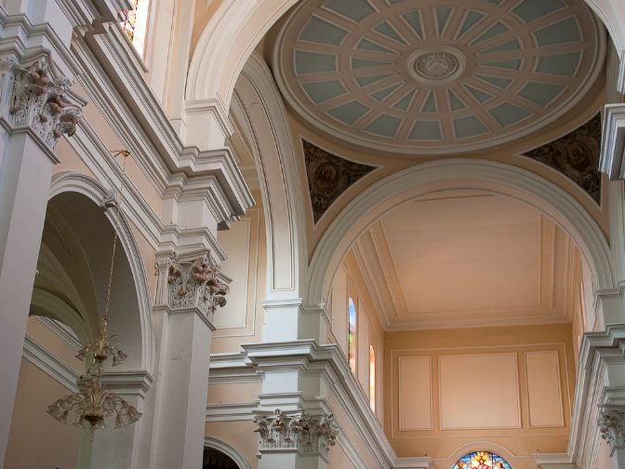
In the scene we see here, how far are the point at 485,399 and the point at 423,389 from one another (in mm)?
1501

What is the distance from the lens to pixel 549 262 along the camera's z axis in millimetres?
19862

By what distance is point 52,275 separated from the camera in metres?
10.4

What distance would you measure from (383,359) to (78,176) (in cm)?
1629

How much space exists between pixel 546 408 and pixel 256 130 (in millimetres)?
11937

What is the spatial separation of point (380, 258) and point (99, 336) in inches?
484

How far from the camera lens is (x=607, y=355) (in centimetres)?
1292

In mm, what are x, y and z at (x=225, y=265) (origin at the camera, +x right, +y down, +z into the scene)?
(-1464, 527, 15825)

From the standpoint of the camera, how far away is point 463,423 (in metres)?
22.4

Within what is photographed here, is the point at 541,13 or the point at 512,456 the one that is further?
the point at 512,456

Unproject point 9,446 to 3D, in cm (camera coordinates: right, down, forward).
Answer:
(-366, 256, 1134)

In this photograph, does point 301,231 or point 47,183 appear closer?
point 47,183

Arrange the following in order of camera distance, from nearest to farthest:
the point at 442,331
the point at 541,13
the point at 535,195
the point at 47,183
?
the point at 47,183, the point at 541,13, the point at 535,195, the point at 442,331

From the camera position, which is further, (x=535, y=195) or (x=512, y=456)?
(x=512, y=456)

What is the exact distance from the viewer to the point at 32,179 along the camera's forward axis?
6.38 m

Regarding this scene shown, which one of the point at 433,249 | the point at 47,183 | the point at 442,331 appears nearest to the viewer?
the point at 47,183

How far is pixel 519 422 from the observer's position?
2204cm

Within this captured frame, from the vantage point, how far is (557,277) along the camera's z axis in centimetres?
2048

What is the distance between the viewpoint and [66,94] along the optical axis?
22.5 feet

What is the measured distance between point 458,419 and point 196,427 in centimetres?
1466

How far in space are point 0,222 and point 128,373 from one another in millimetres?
2756

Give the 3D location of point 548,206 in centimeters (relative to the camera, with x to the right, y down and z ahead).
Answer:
(364, -44, 1438)

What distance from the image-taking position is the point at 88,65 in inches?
309
